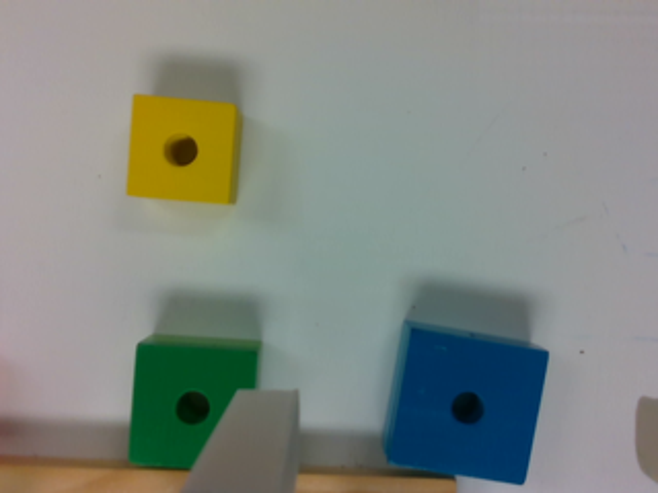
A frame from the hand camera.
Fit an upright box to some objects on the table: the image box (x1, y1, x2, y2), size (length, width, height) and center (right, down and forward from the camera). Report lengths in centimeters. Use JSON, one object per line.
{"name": "green cube", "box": [130, 335, 259, 468], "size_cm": [6.3, 5.9, 2.9], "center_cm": [-6.7, 7.8, 32.8]}
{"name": "yellow cube", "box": [127, 94, 241, 203], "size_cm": [5.2, 4.9, 2.9], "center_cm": [-7.1, -4.8, 32.4]}
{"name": "blue cube", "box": [385, 320, 549, 485], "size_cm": [7.2, 7.1, 3.0], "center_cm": [6.8, 7.8, 33.0]}

